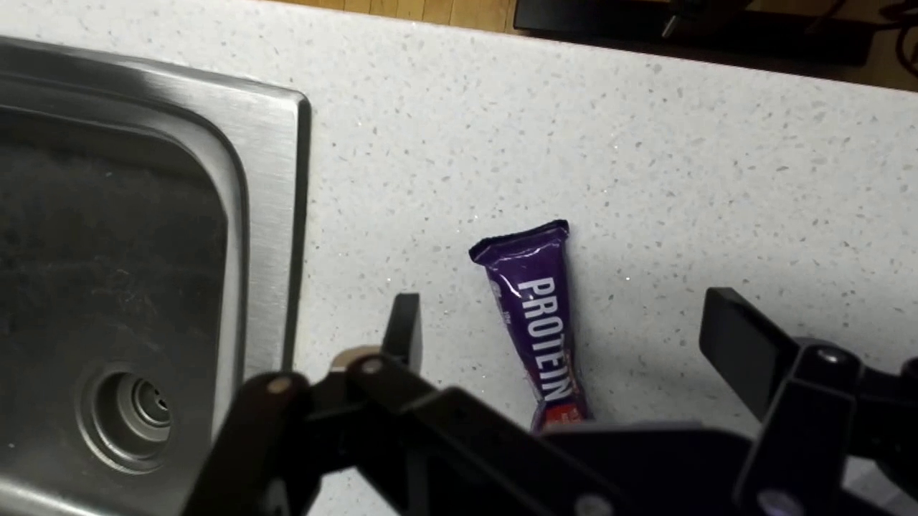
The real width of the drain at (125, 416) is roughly 9.3 cm.
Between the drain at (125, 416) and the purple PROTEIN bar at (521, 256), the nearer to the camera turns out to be the purple PROTEIN bar.
